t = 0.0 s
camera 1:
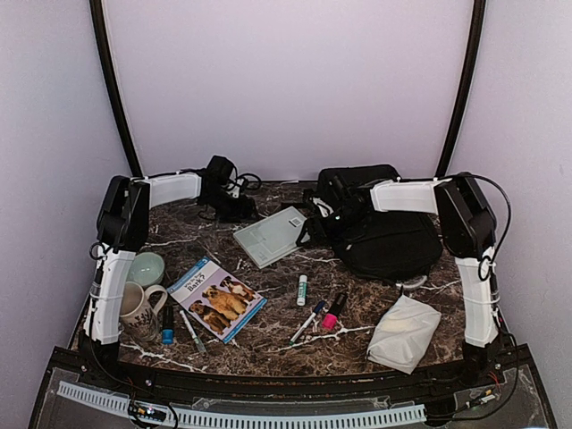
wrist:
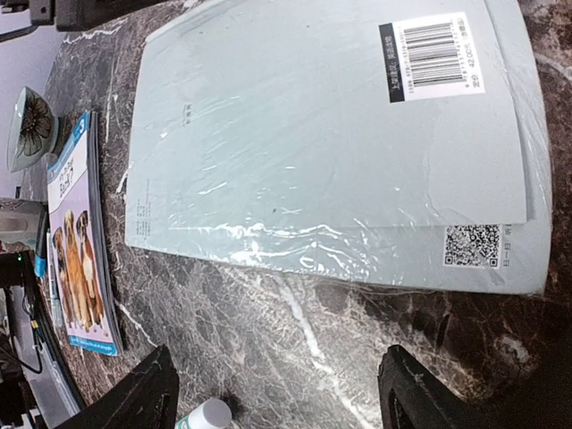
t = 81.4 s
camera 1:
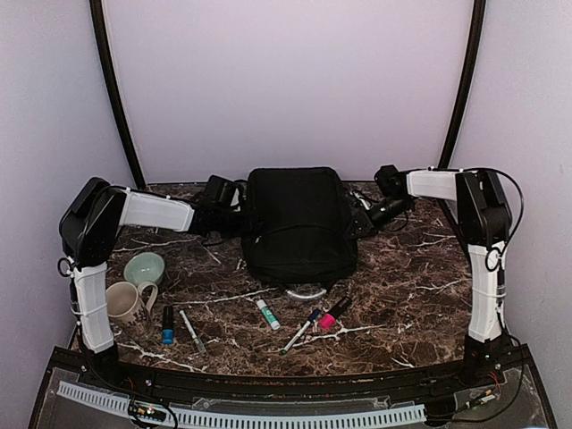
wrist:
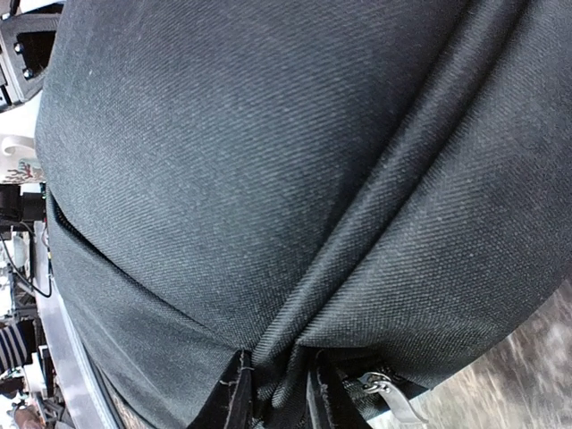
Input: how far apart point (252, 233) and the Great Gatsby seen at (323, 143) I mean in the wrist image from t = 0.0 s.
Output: 0.046 m
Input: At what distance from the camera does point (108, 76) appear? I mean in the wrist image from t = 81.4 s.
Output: 0.092 m
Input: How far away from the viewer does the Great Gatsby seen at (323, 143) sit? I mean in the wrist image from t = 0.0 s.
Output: 0.107 m
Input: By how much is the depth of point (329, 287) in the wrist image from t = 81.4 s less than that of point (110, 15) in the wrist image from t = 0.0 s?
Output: 0.037 m
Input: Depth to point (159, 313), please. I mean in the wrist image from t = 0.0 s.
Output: 0.193 m
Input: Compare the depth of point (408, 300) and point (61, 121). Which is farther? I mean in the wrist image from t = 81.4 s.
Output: Point (61, 121)
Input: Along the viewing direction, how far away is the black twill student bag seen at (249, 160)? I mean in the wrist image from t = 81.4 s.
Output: 0.075 m
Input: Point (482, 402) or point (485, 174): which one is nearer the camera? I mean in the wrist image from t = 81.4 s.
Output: Point (485, 174)
